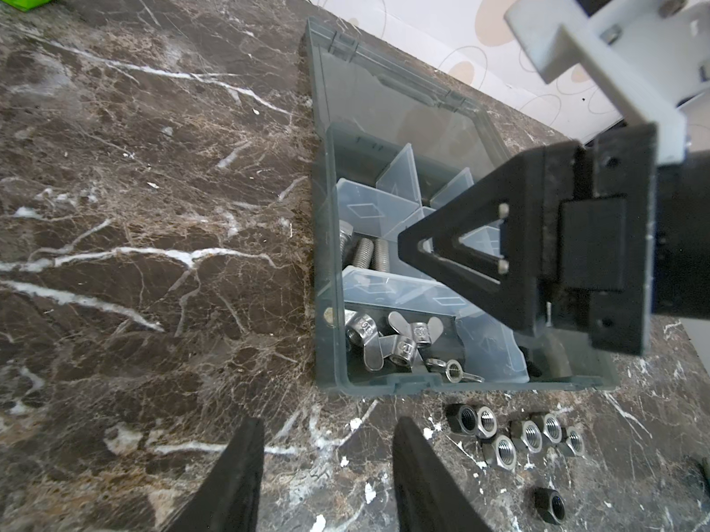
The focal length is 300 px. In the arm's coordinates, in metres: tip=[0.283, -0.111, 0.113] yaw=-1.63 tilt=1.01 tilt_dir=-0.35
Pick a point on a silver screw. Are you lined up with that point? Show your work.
Silver screw: pixel (364, 244)
Where the gripper would land if it went straight down: (250, 435)
Error right in the image: about 0.077 m
Error up in the image: about 0.134 m
Image right, in the arm's axes = (cos(yaw), sin(yaw)) = (cos(-1.63), sin(-1.63)) = (-0.059, -0.998)
Image up, in the arm's axes = (-sin(yaw), cos(yaw)) = (0.998, -0.059)
Move = error right * image right + error up * image up = 0.077 * (-0.059, -0.998) + 0.134 * (0.998, -0.059) = (0.129, -0.085) m
New position = tip + move = (0.283, -0.111) + (0.129, -0.085) = (0.412, -0.196) m
Distance to move = sqrt(0.129^2 + (-0.085)^2) = 0.154 m
Lined up (within 0.02 m)? 0.154 >= 0.02, so no
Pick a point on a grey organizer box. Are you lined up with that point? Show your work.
Grey organizer box: pixel (403, 165)
Where the gripper would land if it went straight down: (250, 435)
Error right in the image: about 0.101 m
Error up in the image: about 0.198 m
Image right, in the arm's axes = (cos(yaw), sin(yaw)) = (cos(-1.63), sin(-1.63)) = (-0.059, -0.998)
Image up, in the arm's axes = (-sin(yaw), cos(yaw)) = (0.998, -0.059)
Move = error right * image right + error up * image up = 0.101 * (-0.059, -0.998) + 0.198 * (0.998, -0.059) = (0.192, -0.112) m
New position = tip + move = (0.283, -0.111) + (0.192, -0.112) = (0.475, -0.223) m
Distance to move = sqrt(0.192^2 + (-0.112)^2) = 0.222 m
Lined up (within 0.02 m)? 0.222 >= 0.02, so no
